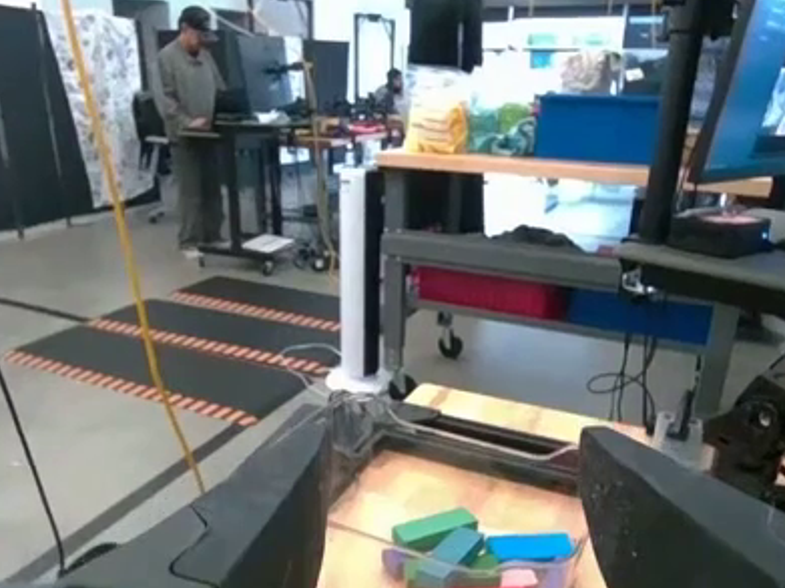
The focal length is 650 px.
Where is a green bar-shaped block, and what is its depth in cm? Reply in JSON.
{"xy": [418, 534], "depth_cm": 54.3}
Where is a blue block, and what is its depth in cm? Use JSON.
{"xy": [539, 546], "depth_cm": 53.9}
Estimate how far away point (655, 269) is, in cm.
104.1
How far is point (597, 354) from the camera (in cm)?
306.5
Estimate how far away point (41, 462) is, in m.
2.232
